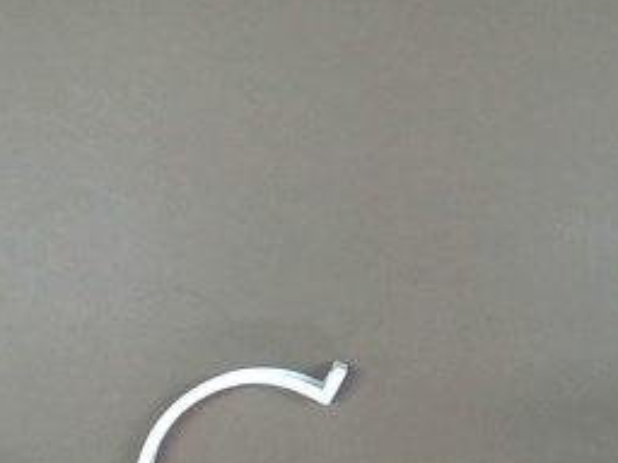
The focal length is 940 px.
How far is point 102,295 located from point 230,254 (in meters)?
0.089

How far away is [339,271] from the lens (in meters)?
0.618

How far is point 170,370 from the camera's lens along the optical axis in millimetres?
611

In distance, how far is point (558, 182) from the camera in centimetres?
62.5

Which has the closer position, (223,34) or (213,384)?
(213,384)

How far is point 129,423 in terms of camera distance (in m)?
0.607

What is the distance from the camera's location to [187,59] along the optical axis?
0.628 m

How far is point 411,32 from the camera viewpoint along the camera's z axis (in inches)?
24.87

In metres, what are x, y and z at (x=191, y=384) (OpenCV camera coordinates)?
(-0.078, 0.102, 0.610)

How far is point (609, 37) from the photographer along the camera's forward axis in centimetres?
63.4

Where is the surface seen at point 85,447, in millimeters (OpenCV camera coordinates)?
(-148, 143, 605)

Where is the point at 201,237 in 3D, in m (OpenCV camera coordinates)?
(-0.071, 0.005, 0.619)

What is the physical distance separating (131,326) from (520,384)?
0.848 ft

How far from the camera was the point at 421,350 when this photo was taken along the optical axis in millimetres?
614

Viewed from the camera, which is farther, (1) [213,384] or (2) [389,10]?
(2) [389,10]

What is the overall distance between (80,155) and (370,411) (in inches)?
10.06

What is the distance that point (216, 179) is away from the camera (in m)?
0.622

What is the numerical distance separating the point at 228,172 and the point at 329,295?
0.345 ft

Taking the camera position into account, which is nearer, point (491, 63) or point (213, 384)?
point (213, 384)

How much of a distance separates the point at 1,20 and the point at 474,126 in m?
0.322

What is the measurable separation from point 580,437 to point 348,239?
0.656 feet
